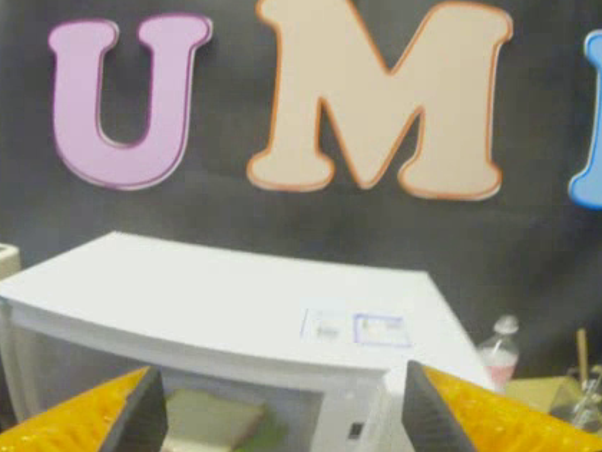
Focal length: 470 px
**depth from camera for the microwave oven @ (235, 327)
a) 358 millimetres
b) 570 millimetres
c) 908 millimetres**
a

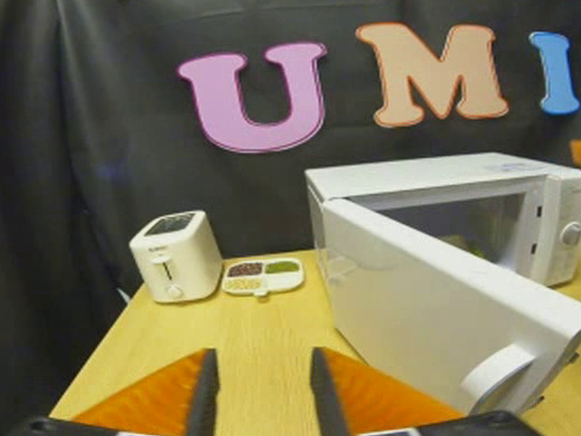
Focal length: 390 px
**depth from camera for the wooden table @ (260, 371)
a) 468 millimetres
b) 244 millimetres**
a

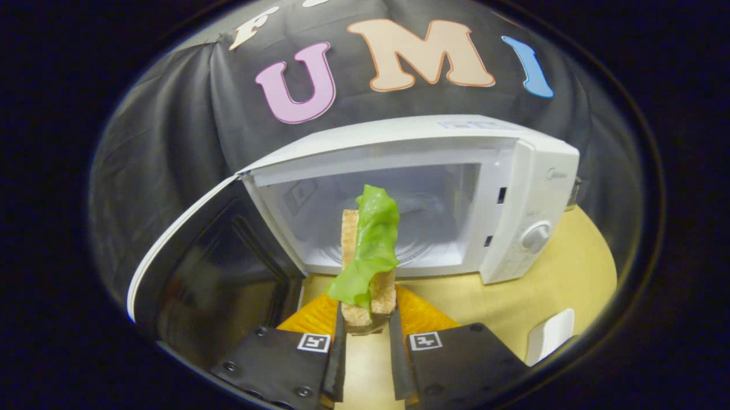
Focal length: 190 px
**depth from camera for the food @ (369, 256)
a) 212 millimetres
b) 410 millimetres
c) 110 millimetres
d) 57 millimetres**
c

